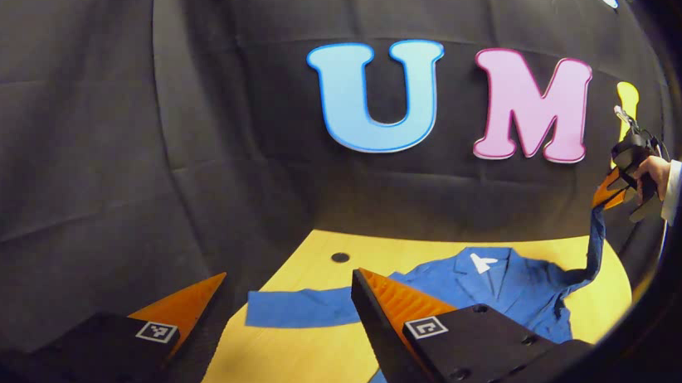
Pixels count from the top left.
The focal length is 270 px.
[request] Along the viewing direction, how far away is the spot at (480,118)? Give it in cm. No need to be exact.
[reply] about 57 cm
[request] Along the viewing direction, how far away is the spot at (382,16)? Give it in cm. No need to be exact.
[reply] about 51 cm
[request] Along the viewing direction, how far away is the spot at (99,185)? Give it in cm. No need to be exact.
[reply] about 47 cm
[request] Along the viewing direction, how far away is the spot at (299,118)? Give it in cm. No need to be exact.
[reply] about 70 cm
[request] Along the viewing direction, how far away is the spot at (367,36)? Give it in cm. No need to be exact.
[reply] about 55 cm
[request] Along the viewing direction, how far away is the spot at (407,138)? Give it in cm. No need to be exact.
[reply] about 65 cm
